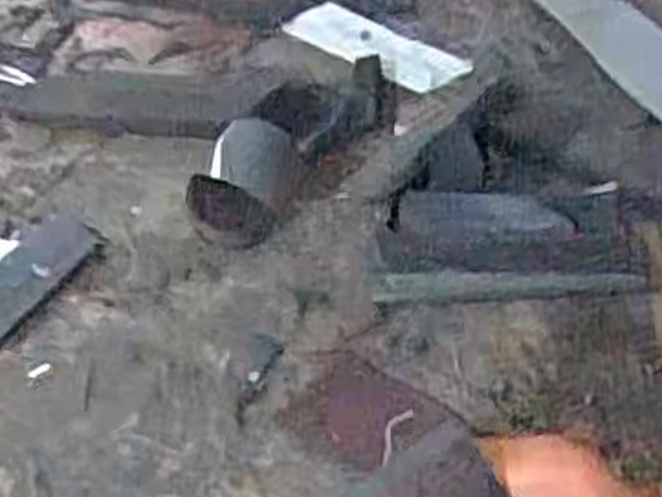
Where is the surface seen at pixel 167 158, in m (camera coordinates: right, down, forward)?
(-0.175, -0.097, 1.162)

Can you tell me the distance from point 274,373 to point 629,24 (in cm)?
67.9

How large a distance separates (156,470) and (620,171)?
522mm

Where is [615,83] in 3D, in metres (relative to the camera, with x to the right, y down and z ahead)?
(0.308, -0.179, 1.180)

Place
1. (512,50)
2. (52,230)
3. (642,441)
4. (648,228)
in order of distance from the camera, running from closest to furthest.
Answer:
(642,441), (648,228), (52,230), (512,50)

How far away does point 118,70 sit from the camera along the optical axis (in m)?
1.434

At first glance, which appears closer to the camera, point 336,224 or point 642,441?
point 642,441

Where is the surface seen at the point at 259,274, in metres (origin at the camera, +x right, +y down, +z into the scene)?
(-0.068, 0.024, 1.023)

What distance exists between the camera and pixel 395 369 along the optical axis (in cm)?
87.9

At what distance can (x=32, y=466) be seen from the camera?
0.848m

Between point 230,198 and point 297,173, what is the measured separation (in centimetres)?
7.3

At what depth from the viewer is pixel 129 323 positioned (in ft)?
3.259

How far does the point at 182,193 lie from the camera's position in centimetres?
110.9

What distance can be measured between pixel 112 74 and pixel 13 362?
57.6 cm

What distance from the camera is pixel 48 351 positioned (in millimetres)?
960

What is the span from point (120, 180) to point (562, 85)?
1.594ft

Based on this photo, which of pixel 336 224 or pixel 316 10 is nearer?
pixel 336 224

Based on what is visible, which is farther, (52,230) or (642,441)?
(52,230)

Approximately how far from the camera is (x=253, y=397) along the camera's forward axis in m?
0.876

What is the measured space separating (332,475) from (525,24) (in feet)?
2.303

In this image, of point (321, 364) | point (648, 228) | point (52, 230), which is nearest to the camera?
point (321, 364)

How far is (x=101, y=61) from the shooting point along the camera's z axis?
1454mm

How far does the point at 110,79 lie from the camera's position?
141.1 cm
